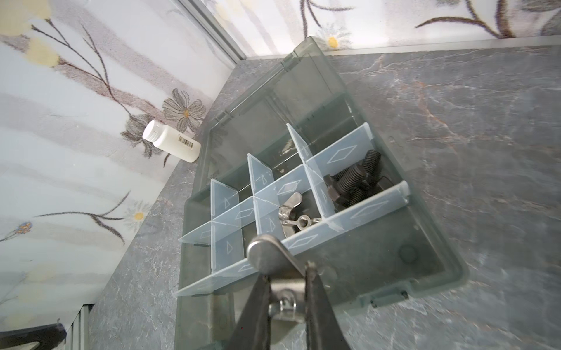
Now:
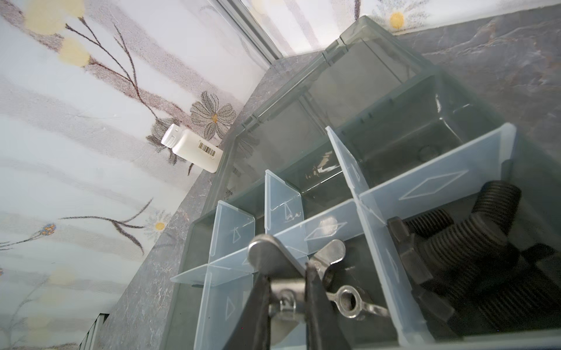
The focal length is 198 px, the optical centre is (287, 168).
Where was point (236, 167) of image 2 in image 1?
[212, 156]
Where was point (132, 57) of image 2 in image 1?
[102, 57]
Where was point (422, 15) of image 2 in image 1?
[348, 41]
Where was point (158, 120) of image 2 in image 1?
[131, 116]
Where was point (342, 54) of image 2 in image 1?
[296, 64]
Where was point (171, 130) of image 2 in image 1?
[152, 126]
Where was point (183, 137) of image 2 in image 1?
[164, 132]
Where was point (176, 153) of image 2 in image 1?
[158, 147]
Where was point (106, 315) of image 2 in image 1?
[90, 305]
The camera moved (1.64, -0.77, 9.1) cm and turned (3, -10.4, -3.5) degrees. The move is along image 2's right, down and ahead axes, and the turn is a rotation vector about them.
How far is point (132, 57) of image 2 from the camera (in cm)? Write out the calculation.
Match in image 1: (102, 57)
Lens distortion: small, but non-square pixels can throw off triangulation
Estimated depth ~ 38.1 cm
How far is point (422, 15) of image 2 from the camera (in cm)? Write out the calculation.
Match in image 1: (348, 41)
Lens distortion: small, but non-square pixels can throw off triangulation
Estimated depth ~ 23.8 cm
